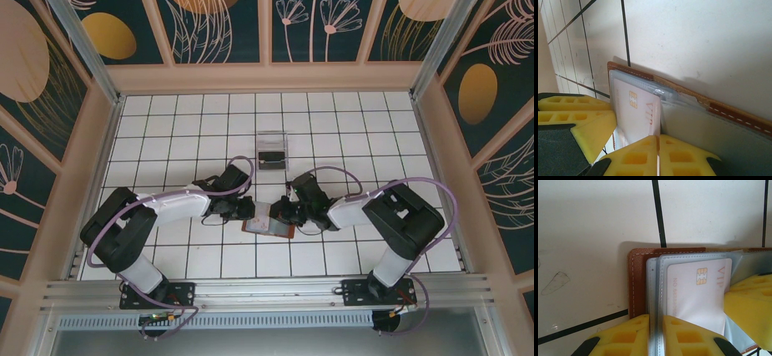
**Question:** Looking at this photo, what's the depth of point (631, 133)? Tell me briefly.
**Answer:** About 0.114 m.

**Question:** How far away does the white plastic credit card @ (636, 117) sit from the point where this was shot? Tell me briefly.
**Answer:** Depth: 0.103 m.

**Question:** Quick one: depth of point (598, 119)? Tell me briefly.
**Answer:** Around 0.111 m.

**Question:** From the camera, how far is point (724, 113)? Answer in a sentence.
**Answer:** Its depth is about 0.062 m.

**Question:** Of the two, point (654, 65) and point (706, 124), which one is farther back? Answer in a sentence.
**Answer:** Point (654, 65), it's more distant.

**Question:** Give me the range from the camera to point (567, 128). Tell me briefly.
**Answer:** About 0.094 m.

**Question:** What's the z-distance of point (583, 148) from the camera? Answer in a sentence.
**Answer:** I'd say 0.102 m.

